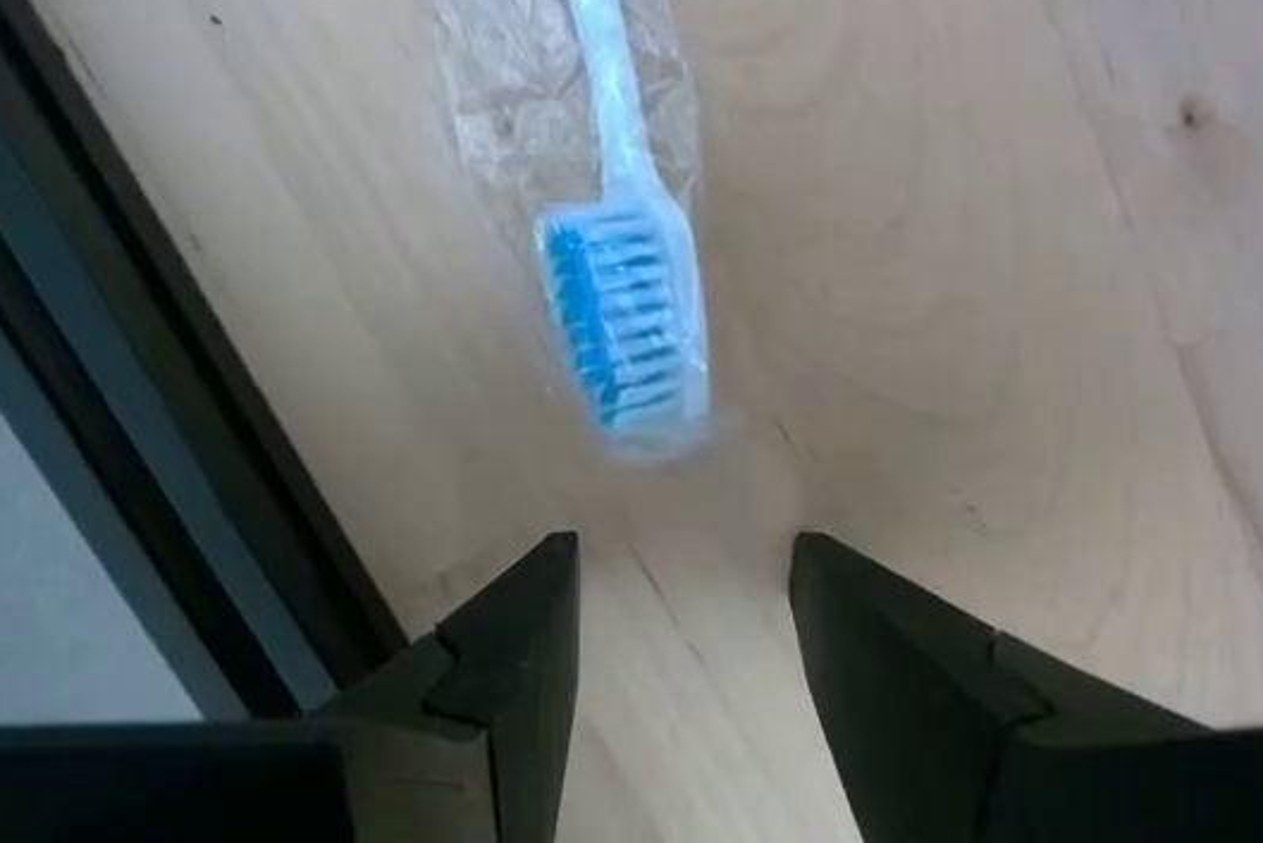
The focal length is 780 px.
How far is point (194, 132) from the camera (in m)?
0.101
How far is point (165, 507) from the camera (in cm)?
9.6
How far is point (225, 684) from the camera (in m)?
0.098
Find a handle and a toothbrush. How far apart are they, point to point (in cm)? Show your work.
Handle: at (629, 165), depth ≈ 9.8 cm
Toothbrush: at (617, 240), depth ≈ 9.3 cm
Offset across the image ≈ 1.1 cm
Depth offset = 9.8 - 9.3 = 0.5 cm
Straight-line distance = √(offset across the image² + depth offset²) = √(1.1² + 0.5²) = 1.2 cm
